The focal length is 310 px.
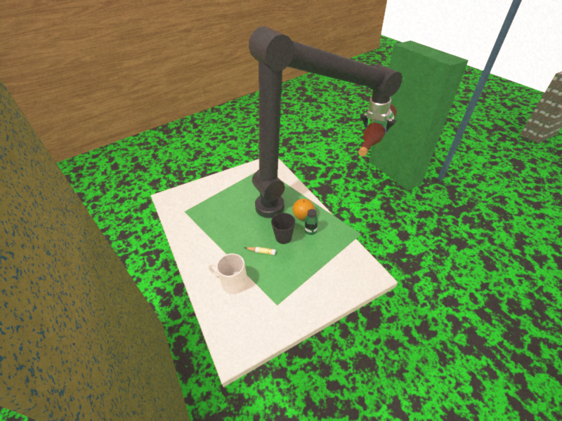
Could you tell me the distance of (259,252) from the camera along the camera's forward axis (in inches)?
40.09

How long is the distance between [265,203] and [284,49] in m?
0.522

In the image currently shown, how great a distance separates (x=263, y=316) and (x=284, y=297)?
8.2cm

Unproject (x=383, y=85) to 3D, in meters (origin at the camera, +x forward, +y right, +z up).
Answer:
(1.037, 0.344, 0.423)

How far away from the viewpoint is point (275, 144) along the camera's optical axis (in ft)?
3.146

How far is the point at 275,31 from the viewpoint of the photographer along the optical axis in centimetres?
76.0

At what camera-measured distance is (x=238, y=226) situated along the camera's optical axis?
111.4cm

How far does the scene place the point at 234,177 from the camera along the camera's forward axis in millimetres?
1318

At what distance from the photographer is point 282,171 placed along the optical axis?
1.341 meters

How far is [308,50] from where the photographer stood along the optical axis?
83.1 centimetres

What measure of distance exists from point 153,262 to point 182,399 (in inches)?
37.88

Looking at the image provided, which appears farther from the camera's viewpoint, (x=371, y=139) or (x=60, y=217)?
(x=371, y=139)

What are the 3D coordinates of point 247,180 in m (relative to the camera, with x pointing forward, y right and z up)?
(1.302, -0.141, 0.126)

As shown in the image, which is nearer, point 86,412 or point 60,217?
point 86,412

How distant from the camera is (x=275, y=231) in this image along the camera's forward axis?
1.008 m

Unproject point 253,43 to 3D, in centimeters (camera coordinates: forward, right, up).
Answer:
(78.8, -7.1, 42.9)

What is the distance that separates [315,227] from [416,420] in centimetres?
116.0

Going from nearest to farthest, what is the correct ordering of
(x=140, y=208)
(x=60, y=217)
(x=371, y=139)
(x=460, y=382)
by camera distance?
(x=60, y=217)
(x=371, y=139)
(x=460, y=382)
(x=140, y=208)

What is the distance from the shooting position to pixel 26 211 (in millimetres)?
656

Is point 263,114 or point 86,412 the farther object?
point 263,114

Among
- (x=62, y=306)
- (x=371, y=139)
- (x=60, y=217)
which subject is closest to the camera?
(x=62, y=306)

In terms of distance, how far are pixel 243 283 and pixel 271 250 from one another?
0.503ft

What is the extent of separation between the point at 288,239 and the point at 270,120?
1.285 ft
